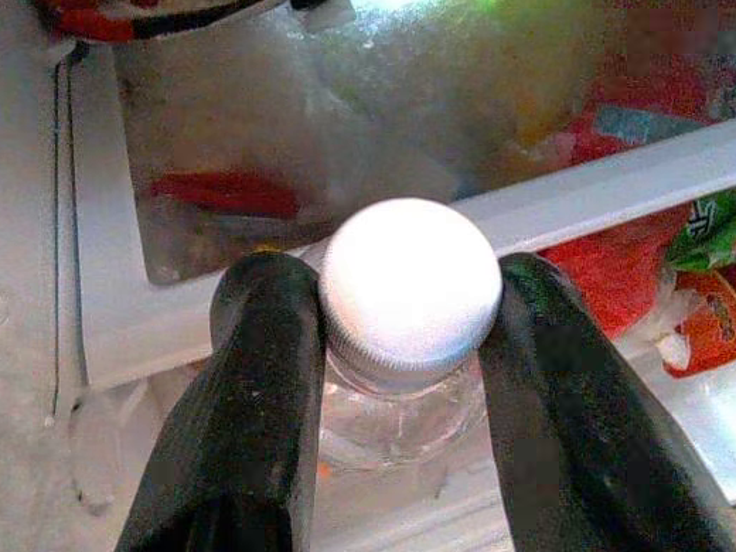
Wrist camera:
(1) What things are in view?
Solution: There is a clear container with a white cap, two black gripper fingers, a white-framed clear panel, and some red, green and orange packaging.
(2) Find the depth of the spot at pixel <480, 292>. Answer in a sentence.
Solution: Measured from the camera, the spot at pixel <480, 292> is 3.5 in away.
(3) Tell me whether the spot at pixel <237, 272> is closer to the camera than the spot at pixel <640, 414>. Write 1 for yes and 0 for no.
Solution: 0
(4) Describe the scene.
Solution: Two black gripper fingers hold a clear container by its round white cap. Behind it is a clear panel with a white frame, in what looks like the inside of a refrigerator. Colourful items, including red, green and orange packaging, are visible on the right.
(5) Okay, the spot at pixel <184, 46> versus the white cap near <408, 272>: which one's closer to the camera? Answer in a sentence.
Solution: The spot at pixel <184, 46> and the white cap near <408, 272> differ in depth, and the closer of them is the white cap near <408, 272>.
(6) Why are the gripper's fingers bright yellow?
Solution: They aren't yellow; the gripper's fingers are black.
